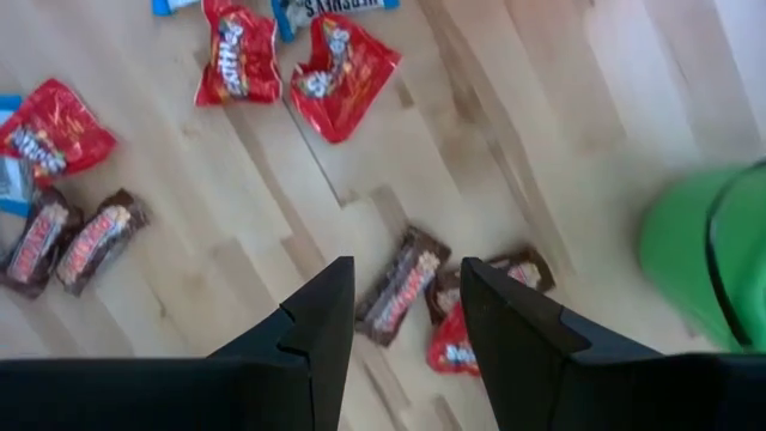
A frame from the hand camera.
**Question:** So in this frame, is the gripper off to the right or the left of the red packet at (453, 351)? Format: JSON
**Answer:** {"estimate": "left"}

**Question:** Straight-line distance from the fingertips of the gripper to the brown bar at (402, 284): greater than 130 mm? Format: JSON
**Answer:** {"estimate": true}

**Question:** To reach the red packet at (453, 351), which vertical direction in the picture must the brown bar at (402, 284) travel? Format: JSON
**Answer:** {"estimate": "down"}

